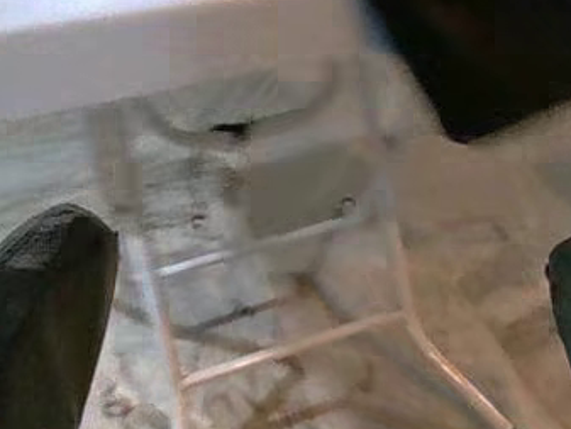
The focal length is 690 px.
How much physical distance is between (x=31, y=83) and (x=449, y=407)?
84.0 cm

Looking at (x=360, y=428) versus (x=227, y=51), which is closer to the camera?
(x=227, y=51)

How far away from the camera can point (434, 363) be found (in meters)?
0.943

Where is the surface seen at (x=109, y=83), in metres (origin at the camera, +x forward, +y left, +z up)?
(0.304, 0.078, 0.057)

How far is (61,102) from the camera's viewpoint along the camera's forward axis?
0.303 m

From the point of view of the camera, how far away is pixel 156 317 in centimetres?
82.9

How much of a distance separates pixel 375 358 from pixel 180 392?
13.26 inches

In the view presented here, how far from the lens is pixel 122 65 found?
301 mm

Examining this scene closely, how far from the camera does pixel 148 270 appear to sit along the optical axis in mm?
816

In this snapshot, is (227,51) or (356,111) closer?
(227,51)

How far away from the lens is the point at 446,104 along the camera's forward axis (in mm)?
348

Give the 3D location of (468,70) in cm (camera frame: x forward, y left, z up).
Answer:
(33.7, -8.8, 6.9)

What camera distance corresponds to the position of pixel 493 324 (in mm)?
1114

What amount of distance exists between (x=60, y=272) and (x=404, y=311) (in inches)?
35.14

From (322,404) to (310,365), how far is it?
0.242ft

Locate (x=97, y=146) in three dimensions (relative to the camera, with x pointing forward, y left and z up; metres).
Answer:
(0.699, 0.191, 0.068)

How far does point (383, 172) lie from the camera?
0.894m

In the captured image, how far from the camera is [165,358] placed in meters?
0.838

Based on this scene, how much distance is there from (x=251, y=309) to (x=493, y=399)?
40.2 cm

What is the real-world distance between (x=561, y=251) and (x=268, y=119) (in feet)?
2.420
